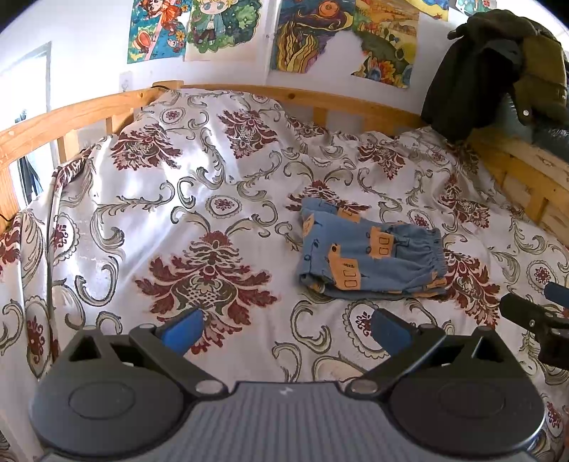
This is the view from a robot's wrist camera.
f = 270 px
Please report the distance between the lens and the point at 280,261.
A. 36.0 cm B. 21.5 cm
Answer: A. 36.0 cm
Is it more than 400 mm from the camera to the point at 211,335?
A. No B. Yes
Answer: A. No
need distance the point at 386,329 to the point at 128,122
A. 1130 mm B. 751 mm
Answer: B. 751 mm
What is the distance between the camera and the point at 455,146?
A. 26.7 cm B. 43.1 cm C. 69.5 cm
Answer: C. 69.5 cm
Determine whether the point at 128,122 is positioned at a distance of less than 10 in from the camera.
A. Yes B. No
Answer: B. No
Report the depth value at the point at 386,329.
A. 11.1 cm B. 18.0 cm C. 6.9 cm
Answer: A. 11.1 cm
